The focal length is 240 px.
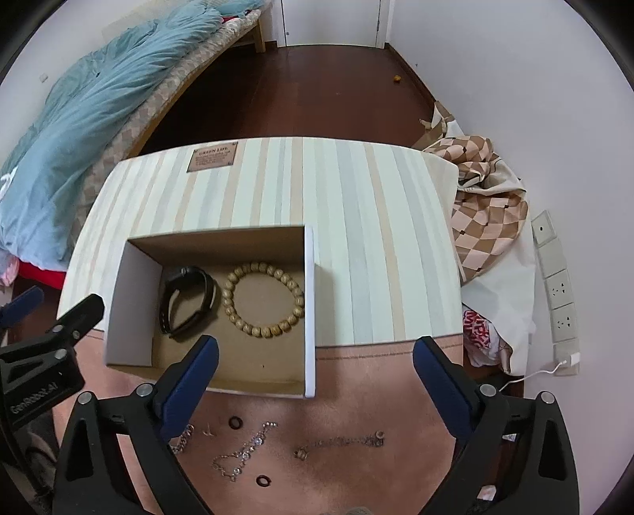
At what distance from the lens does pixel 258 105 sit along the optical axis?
41.32 inches

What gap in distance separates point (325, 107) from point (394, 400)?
123.8cm

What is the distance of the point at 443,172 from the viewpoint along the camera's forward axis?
1.025ft

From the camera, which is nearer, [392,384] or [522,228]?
[392,384]

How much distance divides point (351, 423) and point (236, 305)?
0.15 metres

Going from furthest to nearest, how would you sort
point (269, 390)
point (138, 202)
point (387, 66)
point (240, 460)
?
point (387, 66), point (138, 202), point (240, 460), point (269, 390)

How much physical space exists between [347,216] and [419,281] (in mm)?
102

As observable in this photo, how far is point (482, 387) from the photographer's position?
6.4 cm

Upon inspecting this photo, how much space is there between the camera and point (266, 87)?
3.707 ft

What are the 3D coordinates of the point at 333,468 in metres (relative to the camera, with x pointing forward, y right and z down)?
(0.169, 0.017, 0.183)

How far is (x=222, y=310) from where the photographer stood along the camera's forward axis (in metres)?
0.22

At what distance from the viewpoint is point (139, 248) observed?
7.71 inches

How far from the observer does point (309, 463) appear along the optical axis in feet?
0.56

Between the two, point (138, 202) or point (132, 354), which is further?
point (138, 202)

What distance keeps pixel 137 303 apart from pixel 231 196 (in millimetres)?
165

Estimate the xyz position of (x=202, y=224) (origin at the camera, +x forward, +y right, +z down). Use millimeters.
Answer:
(262, -132, -52)

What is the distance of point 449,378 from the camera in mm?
73

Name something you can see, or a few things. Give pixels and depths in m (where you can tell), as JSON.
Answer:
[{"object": "wooden bead bracelet", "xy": [264, 299]}, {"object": "pendant chain", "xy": [341, 442]}, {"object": "thin chain", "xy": [242, 452]}, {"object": "black wristband", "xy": [188, 299], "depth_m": 0.228}, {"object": "open cardboard box", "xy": [135, 293], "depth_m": 0.190}]
